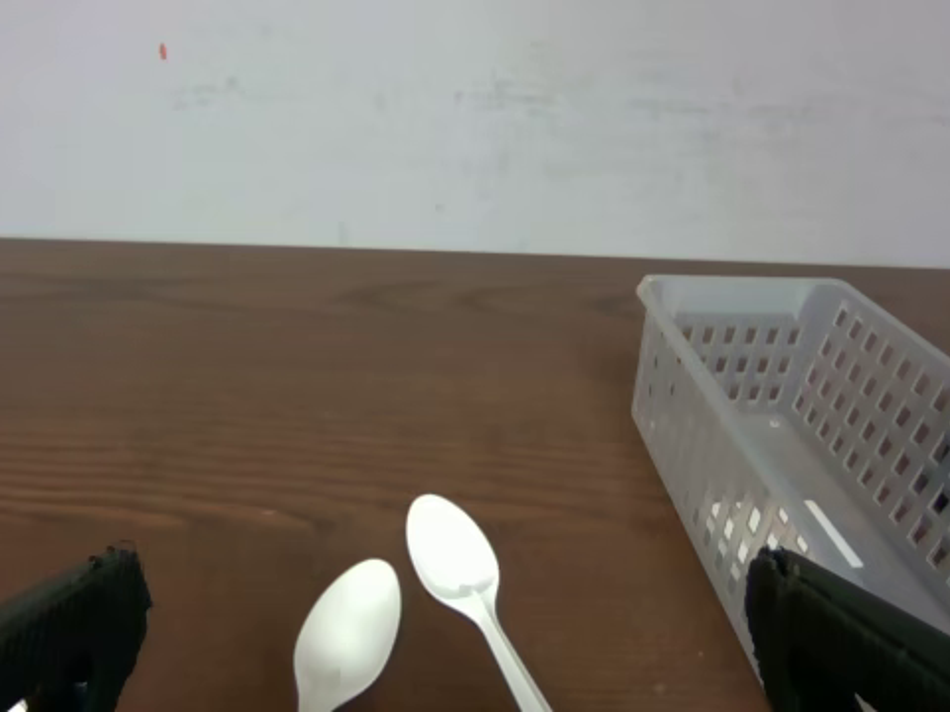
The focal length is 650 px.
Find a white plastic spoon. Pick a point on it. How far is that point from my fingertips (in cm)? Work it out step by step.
Where the fingertips would meet: at (433, 584), depth ≈ 9.5 cm
White plastic spoon: at (345, 641), depth ≈ 25.3 cm
Forward = object depth - fingertip depth = 25.3 - 9.5 = 15.8 cm
Right of the fingertips ≈ -3.6 cm
Down from the fingertips ≈ 7.9 cm
Distance = √(forward² + right² + down²) = √(15.8² + (-3.6)² + 7.9²) = 18.0 cm
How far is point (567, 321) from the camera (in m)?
0.507
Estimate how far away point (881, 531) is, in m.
0.324
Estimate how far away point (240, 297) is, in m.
0.513
